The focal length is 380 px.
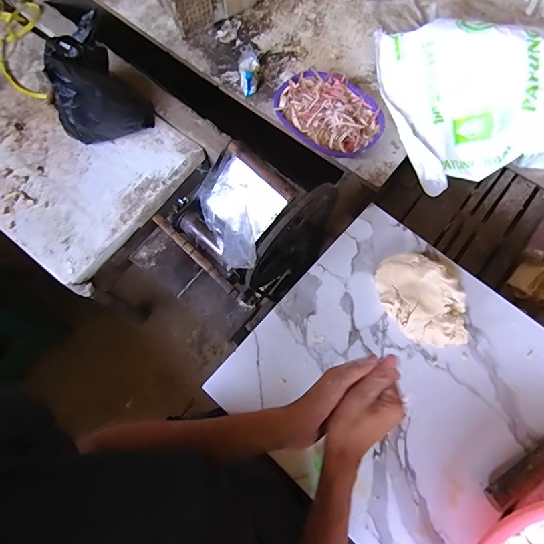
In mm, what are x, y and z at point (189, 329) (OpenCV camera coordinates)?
(-337, 234, 1551)

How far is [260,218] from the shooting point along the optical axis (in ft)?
2.53

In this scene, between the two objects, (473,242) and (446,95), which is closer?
(446,95)

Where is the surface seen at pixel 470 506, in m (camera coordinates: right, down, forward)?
(0.319, 0.377, 0.610)

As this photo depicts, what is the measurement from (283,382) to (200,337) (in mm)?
934

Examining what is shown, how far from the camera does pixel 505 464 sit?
626 mm

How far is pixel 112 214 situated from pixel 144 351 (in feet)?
2.50

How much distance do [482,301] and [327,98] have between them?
639 mm

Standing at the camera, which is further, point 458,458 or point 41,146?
point 41,146

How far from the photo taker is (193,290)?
0.97 meters

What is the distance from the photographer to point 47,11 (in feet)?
4.23

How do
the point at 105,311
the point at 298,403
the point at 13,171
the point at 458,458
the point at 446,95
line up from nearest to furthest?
the point at 298,403 → the point at 458,458 → the point at 446,95 → the point at 13,171 → the point at 105,311

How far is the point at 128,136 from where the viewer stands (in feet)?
3.60

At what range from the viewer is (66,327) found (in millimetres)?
1442

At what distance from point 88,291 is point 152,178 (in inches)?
14.18

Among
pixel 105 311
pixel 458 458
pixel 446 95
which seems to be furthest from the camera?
pixel 105 311

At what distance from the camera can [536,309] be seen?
106.4 cm

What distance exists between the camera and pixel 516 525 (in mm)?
523

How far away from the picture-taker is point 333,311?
717 millimetres

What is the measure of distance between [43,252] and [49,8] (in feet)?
2.97

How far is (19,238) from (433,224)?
1207 millimetres

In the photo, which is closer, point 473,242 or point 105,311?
point 473,242

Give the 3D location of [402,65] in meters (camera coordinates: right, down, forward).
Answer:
(0.340, -0.537, 0.989)
